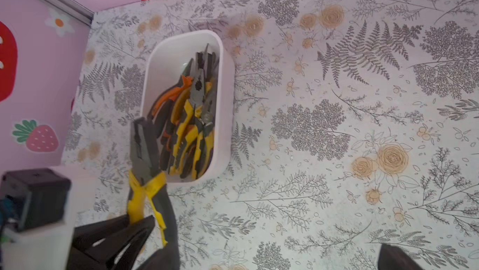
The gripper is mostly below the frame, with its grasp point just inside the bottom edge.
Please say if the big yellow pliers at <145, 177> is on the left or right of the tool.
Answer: left
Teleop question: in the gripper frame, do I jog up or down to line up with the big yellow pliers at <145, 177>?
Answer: down
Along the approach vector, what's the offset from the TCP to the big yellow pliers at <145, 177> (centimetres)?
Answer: roughly 11.9 cm
